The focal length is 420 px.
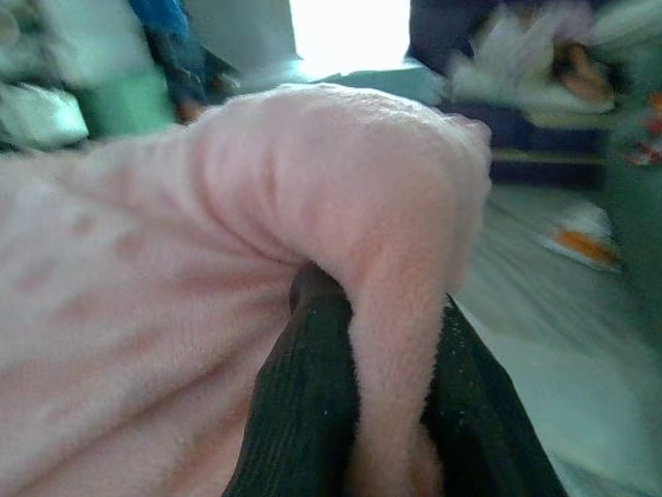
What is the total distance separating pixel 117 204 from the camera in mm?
135

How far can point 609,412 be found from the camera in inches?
37.78

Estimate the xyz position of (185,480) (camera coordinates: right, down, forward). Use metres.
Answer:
(-0.027, 0.044, 0.080)

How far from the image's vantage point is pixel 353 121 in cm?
8.3

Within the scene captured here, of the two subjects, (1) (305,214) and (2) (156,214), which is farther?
(2) (156,214)

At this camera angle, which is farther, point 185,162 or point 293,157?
point 185,162

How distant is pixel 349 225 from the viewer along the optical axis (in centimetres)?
7.0

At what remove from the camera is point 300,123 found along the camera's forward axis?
93mm

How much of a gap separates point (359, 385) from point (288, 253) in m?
0.04

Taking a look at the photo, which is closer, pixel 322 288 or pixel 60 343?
pixel 322 288

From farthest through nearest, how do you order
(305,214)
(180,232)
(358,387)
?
(180,232) → (305,214) → (358,387)

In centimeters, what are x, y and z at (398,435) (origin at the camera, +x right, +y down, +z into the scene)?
(0.9, 2.6, 5.7)

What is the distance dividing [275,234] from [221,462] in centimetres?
4.8

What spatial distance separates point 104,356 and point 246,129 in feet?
0.21

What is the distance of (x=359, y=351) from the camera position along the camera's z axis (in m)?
0.06

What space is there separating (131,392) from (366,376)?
0.180 feet

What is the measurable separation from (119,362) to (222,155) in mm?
57

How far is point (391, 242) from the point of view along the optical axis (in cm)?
6.4

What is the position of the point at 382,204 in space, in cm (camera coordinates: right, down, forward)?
(0.8, -0.6, 6.7)

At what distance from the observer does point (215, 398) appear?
0.293ft

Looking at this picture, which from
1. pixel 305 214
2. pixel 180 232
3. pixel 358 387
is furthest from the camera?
pixel 180 232

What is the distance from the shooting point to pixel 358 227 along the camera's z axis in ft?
0.23

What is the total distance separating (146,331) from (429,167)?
0.241 ft
